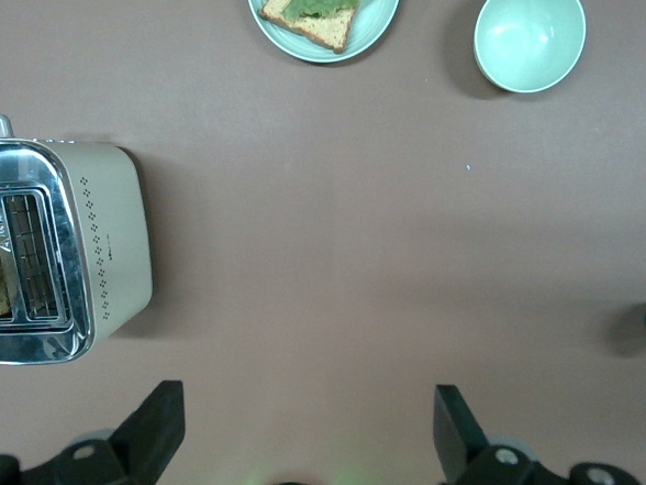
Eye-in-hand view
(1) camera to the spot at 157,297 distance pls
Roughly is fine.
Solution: About 66 cm.
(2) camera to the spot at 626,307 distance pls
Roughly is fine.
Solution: About 63 cm.
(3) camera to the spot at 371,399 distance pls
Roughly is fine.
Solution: About 67 cm.
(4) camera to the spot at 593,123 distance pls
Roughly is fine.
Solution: About 58 cm.
